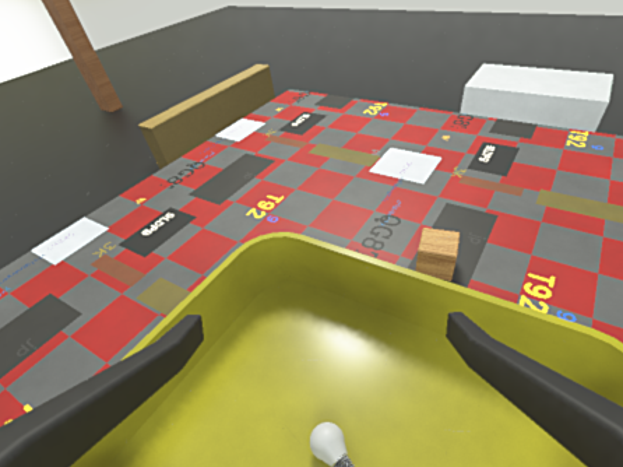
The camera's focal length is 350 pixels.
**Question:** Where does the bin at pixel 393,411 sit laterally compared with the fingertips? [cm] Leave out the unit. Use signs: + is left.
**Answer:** -4.6

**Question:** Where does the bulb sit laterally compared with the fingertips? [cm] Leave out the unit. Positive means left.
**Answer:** -0.4

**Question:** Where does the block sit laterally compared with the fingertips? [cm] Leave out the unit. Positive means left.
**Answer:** -9.8

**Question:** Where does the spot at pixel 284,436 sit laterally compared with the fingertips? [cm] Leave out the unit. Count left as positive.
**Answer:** 2.9

